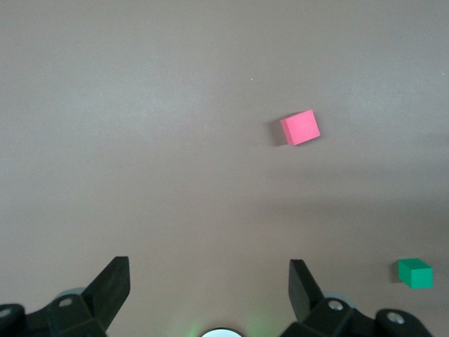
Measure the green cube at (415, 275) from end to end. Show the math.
True size ≈ 7.2 cm
Opposite edges: (415, 258), (415, 288)
Apparent size = 288 - 258 = 30 px
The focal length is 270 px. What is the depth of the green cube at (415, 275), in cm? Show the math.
Distance from the camera = focal length × true size / apparent size = 270 × 7.2 / 30 = 64.8 cm
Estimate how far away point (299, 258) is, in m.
0.68
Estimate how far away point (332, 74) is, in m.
0.62
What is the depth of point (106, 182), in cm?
66.0
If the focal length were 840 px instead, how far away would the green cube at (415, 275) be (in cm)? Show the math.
Distance from the camera = focal length × true size / apparent size = 840 × 7.2 / 30 = 201.6 cm
